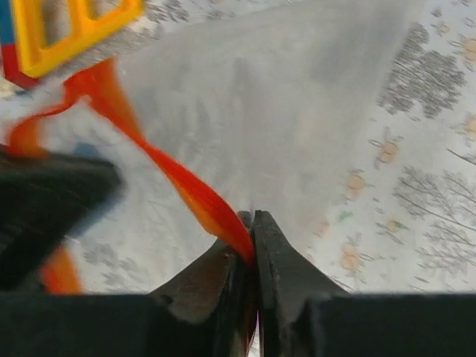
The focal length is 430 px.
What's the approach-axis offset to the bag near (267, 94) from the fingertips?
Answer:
About 19.9 cm.
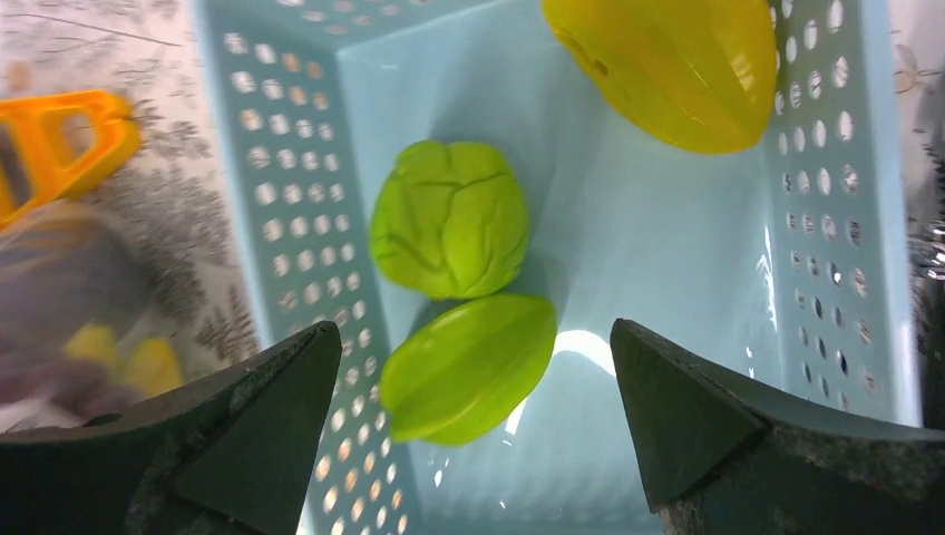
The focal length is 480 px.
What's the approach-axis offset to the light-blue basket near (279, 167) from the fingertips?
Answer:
About 8.4 cm.
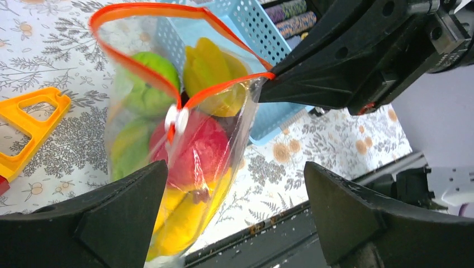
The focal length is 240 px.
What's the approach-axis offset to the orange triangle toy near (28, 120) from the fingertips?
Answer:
About 13.1 cm.
